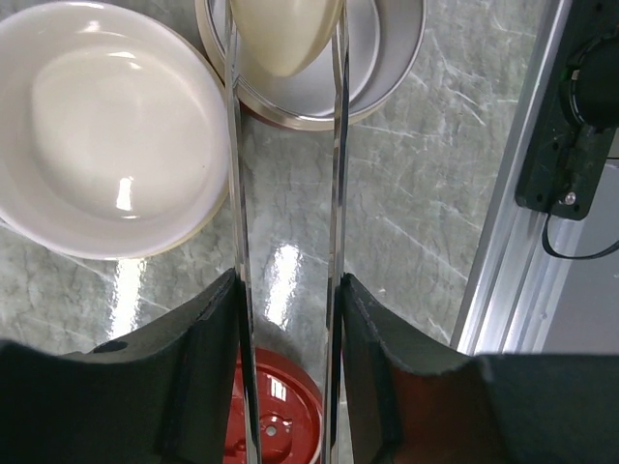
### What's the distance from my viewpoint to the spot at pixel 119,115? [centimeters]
20.0 cm.

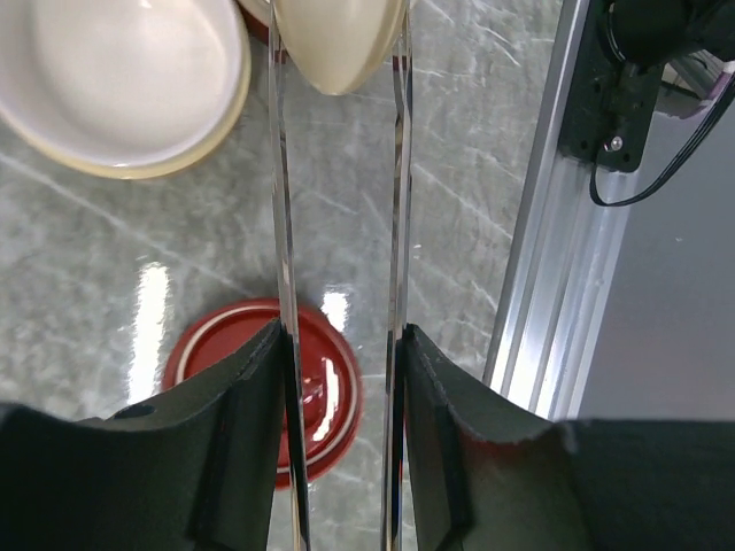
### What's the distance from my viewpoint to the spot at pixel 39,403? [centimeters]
25.7 cm.

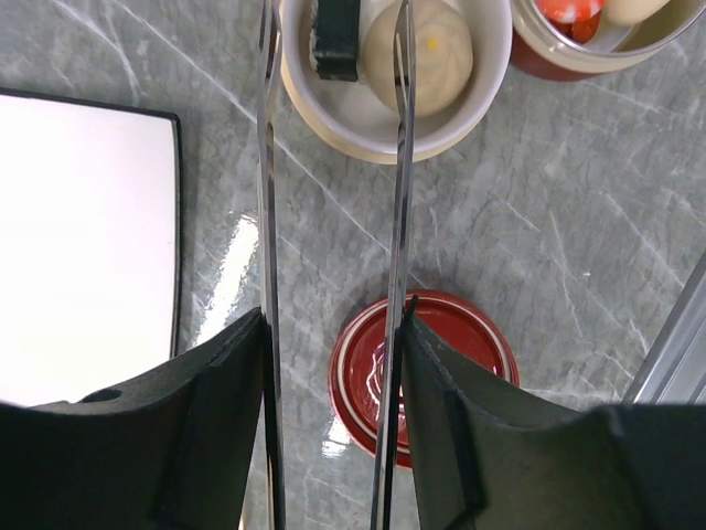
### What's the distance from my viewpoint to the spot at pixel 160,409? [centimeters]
6.6 cm.

